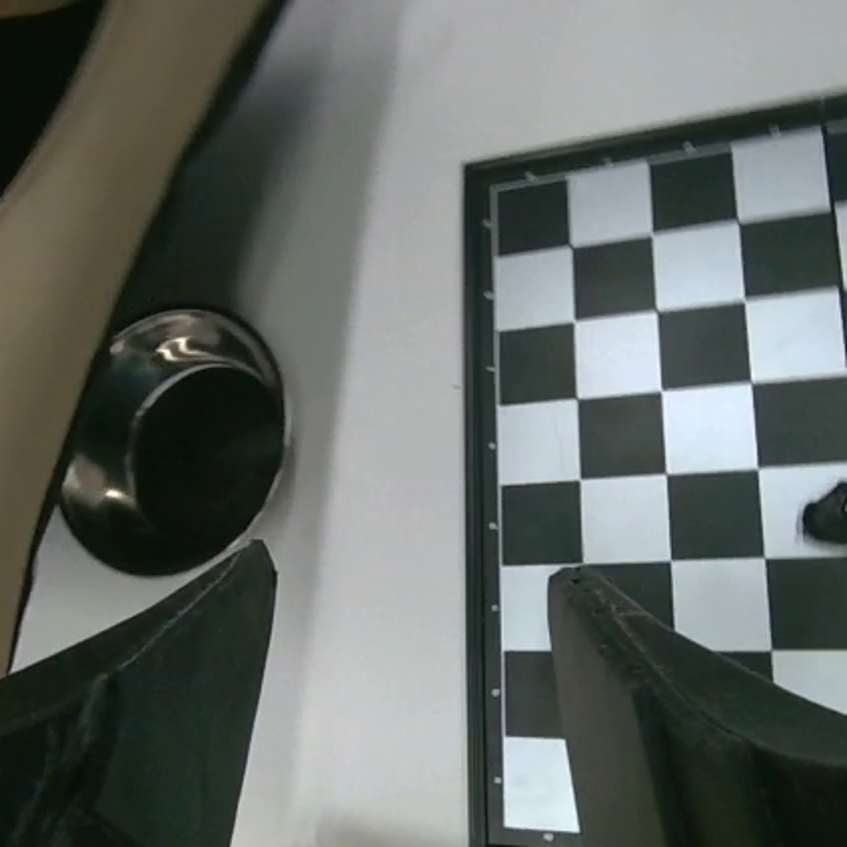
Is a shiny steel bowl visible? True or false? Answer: true
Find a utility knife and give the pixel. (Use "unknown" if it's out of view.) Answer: unknown
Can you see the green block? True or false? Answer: false
